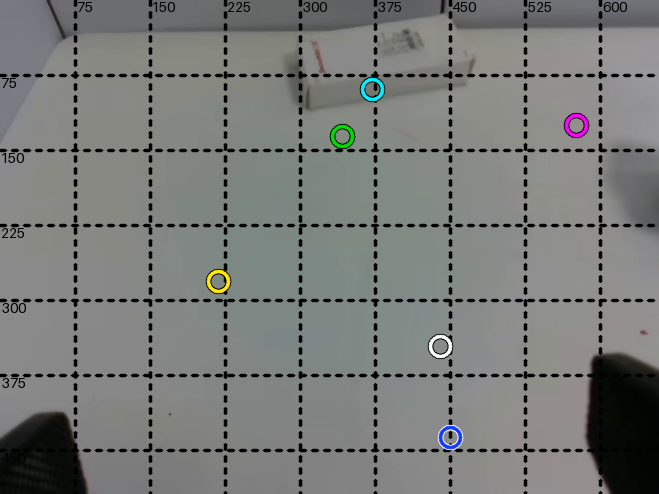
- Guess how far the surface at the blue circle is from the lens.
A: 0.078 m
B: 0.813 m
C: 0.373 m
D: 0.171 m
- C: 0.373 m
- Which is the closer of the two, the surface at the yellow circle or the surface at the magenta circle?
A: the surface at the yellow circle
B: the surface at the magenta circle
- A: the surface at the yellow circle
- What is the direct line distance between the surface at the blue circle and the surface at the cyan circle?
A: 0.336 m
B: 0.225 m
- A: 0.336 m
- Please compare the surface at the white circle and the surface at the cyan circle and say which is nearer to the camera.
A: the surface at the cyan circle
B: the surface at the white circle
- B: the surface at the white circle
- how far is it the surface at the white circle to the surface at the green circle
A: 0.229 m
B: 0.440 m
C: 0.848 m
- A: 0.229 m
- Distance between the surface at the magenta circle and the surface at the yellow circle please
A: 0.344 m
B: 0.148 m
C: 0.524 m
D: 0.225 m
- A: 0.344 m
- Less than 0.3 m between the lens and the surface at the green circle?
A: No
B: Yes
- A: No
